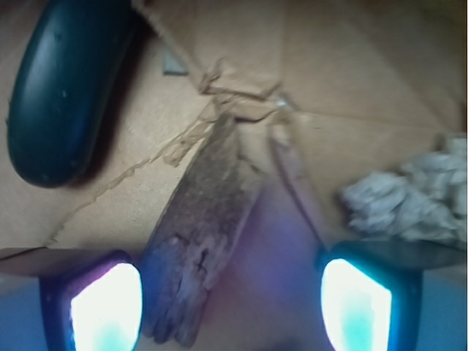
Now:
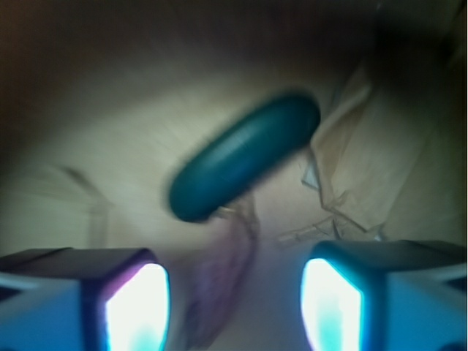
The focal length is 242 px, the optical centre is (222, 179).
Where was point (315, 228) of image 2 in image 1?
[199, 121]
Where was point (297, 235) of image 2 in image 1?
[183, 140]
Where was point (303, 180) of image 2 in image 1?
[165, 72]
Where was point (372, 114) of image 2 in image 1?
out of view
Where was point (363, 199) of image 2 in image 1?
[242, 63]
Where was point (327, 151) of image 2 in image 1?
[175, 21]
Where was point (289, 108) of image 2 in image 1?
out of view
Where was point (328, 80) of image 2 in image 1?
out of view
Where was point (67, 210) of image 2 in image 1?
out of view
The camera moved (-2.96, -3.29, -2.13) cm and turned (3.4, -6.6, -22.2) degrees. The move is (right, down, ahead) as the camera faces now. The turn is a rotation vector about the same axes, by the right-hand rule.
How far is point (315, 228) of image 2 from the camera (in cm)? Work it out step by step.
Same point in image 1: (199, 121)
Lens distortion: small
With the camera's turn undone = (199, 121) rotated by (-3.4, 6.6, 22.2) degrees = (247, 137)
Disparity in y = 137 - 228 = -91 px
Pixels from centre = 137 - 179 = -42 px
Depth = (focal length * move down - pixels from centre * move ahead) / disparity = (242 * (-3.29) - (-42) * (-2.13)) / (-91) = (-796.18 - 89.46) / (-91) = -885.64 / (-91) = 9.7 cm
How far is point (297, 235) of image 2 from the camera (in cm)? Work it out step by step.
Same point in image 1: (183, 140)
Lens distortion: small
With the camera's turn undone = (183, 140) rotated by (-3.4, 6.6, 22.2) degrees = (225, 148)
Disparity in y = 148 - 235 = -87 px
Pixels from centre = 148 - 179 = -31 px
Depth = (focal length * move down - pixels from centre * move ahead) / disparity = (242 * (-3.29) - (-31) * (-2.13)) / (-87) = (-796.18 - 66.03) / (-87) = -862.21 / (-87) = 9.9 cm
